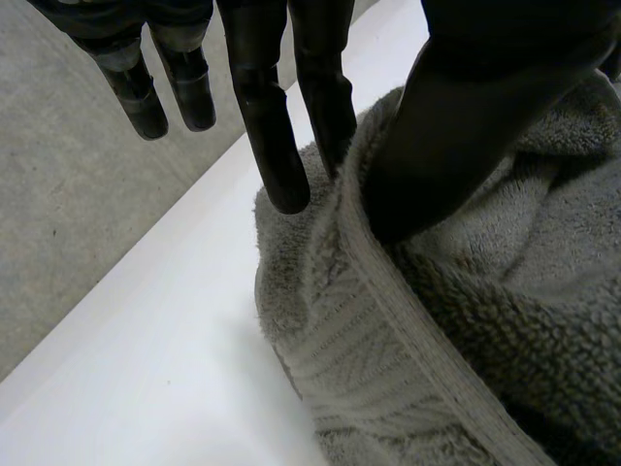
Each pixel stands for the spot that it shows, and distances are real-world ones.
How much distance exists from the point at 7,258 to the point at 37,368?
167 mm

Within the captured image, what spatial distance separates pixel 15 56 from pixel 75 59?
0.237 feet

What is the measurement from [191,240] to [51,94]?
30.8cm

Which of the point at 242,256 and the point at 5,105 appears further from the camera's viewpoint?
the point at 5,105

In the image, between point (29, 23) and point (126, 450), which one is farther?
point (29, 23)

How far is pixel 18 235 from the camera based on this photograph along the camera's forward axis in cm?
54.9

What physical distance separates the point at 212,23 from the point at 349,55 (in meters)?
0.26

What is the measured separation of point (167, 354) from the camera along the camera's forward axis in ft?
1.15

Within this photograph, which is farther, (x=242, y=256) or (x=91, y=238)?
(x=91, y=238)

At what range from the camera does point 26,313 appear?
565mm

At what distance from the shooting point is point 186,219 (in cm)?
58.4

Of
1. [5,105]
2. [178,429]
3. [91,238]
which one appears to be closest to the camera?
[178,429]

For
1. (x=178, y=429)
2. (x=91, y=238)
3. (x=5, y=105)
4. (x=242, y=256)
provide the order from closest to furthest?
(x=178, y=429) → (x=242, y=256) → (x=5, y=105) → (x=91, y=238)

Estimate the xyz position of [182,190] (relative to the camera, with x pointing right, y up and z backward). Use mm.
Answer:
(-233, 83, -691)

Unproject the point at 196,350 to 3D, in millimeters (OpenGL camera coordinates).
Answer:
(-100, -100, -331)

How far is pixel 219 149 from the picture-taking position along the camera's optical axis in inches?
28.59

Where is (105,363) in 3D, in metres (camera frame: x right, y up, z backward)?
(-0.219, -0.136, -0.402)

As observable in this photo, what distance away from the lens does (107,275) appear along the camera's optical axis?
0.62m

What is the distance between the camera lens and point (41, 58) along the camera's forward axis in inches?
21.28

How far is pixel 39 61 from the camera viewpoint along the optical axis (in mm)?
539

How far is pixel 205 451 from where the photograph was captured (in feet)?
0.82

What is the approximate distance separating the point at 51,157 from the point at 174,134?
19.1 centimetres

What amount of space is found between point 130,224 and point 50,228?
0.11 m
